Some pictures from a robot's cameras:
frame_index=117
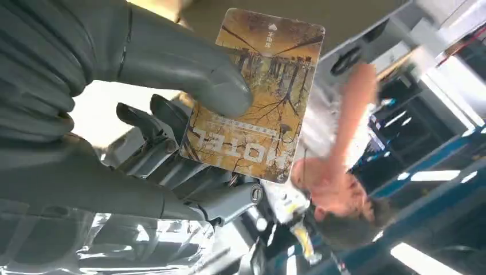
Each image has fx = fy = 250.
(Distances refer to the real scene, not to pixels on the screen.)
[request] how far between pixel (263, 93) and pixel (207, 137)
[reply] roughly 4 cm
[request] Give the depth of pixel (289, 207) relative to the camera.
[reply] roughly 200 cm
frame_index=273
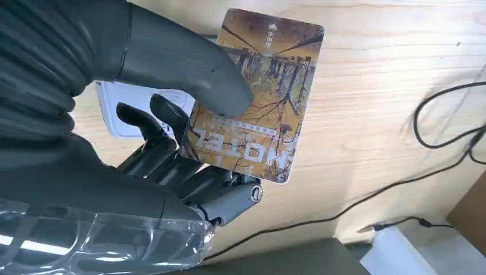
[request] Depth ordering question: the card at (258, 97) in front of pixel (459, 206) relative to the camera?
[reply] yes
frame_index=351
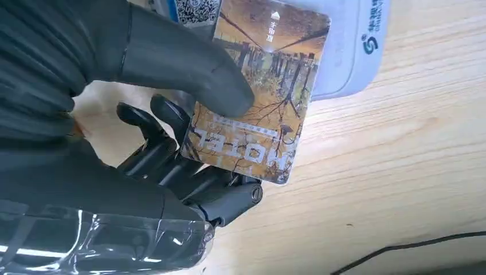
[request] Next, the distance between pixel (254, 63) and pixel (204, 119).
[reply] roughly 4 cm
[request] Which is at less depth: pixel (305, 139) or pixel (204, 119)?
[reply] pixel (204, 119)
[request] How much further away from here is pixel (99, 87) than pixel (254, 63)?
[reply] roughly 4 cm
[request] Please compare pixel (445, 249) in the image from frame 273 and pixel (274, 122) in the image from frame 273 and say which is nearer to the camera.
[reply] pixel (274, 122) in the image from frame 273
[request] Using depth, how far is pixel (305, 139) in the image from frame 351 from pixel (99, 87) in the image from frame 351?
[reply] roughly 15 cm
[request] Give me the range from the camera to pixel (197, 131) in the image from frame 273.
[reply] roughly 13 cm
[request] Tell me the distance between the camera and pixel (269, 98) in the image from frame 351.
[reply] roughly 12 cm
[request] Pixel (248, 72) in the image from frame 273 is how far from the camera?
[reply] roughly 12 cm
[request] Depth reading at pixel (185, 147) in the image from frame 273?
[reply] roughly 13 cm
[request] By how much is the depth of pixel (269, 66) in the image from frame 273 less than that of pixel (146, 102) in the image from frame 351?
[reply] 5 cm
